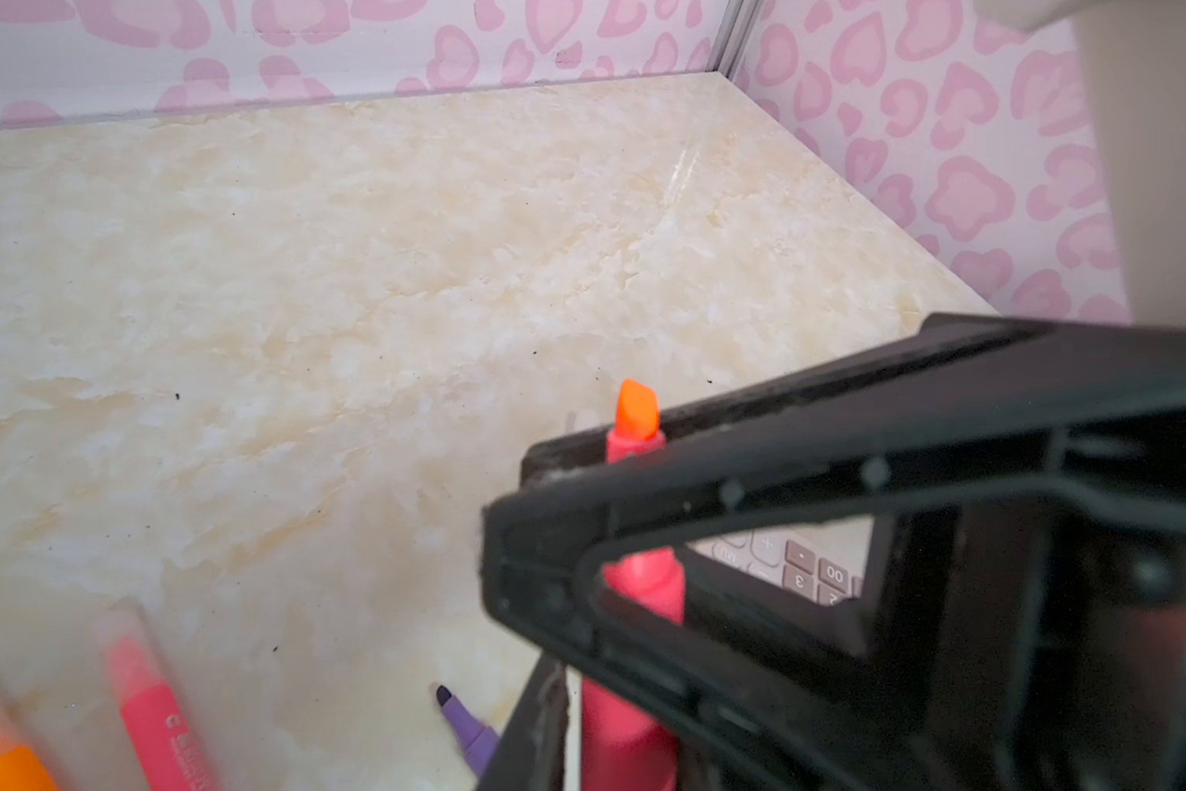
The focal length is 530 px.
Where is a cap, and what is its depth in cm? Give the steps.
Pixel: (131, 668)
Edges: (111, 608), (140, 691)
Size in pixels = sqrt((140 - 111)**2 + (691 - 608)**2) = 88 px
True size ~ 3.6 cm
Depth = focal length * true size / size in pixels = 530 * 3.6 / 88 = 21.7 cm
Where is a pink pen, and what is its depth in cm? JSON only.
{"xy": [168, 753], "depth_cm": 19.6}
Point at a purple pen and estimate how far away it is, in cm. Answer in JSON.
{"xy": [476, 737], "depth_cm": 22.7}
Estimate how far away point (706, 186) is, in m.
0.557
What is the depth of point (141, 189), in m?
0.360
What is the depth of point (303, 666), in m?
0.232
